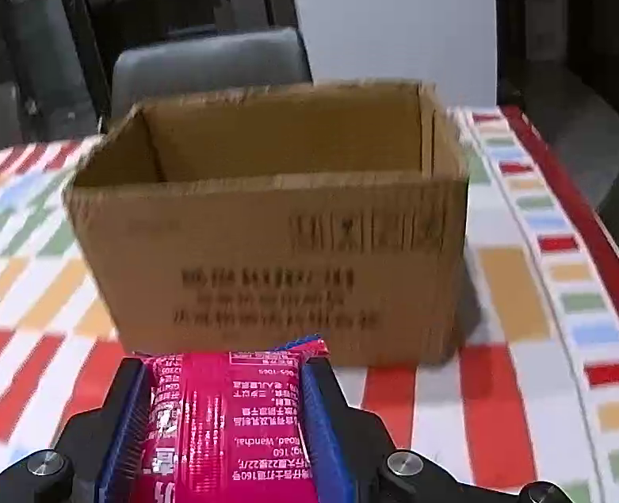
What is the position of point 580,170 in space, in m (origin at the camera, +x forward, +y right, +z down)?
(1.924, 1.225, -0.340)

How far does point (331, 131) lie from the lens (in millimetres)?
376

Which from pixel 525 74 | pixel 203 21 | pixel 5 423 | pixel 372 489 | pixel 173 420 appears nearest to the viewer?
pixel 372 489

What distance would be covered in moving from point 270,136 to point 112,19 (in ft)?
11.502

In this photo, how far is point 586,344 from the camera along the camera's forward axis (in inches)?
12.71

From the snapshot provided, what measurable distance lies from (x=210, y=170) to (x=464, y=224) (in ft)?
0.765

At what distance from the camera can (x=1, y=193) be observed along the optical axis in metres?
0.629

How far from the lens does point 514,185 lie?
505mm

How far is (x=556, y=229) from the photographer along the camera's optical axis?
43.2 centimetres

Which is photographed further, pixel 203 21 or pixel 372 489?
pixel 203 21

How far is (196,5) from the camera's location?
307.9 cm

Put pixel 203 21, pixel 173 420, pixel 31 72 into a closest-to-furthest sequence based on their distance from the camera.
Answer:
pixel 173 420 < pixel 31 72 < pixel 203 21

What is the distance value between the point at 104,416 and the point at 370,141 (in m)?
0.329

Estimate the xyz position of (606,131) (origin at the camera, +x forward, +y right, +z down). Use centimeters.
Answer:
(222.0, 162.3, -61.1)

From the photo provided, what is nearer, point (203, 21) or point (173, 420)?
point (173, 420)

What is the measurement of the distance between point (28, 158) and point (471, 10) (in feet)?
4.027

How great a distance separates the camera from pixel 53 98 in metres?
1.671

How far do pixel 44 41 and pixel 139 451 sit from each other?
189.3 centimetres

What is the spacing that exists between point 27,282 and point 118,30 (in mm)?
3418

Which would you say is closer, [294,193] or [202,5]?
[294,193]

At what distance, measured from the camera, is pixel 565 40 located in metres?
2.969

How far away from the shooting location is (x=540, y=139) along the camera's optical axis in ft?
1.915

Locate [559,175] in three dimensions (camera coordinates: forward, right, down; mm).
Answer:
(509, 293, -83)
